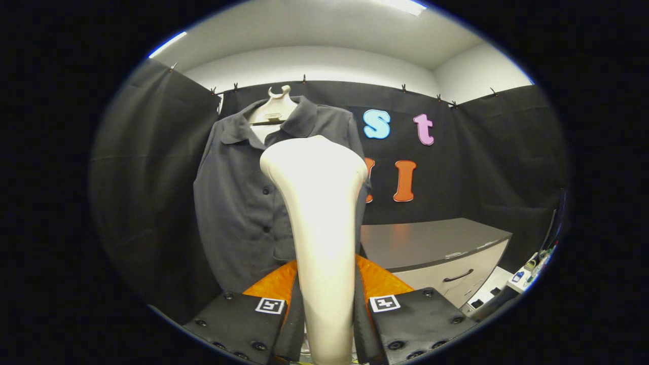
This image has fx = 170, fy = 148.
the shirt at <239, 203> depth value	35 cm
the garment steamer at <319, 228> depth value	10 cm
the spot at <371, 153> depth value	107 cm
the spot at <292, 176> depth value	12 cm
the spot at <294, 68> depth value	122 cm
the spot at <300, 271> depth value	10 cm
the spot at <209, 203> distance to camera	33 cm
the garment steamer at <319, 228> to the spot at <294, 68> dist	184 cm
